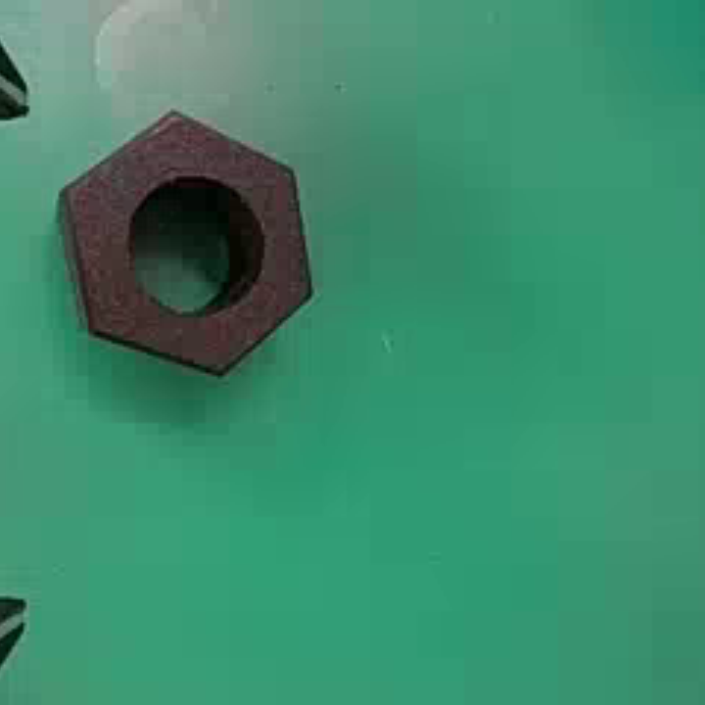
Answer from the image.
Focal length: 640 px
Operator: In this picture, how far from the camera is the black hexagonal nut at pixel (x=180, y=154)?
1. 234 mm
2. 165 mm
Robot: 1. 234 mm
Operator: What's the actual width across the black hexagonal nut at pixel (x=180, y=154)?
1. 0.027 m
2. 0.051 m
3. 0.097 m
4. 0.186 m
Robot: 3. 0.097 m
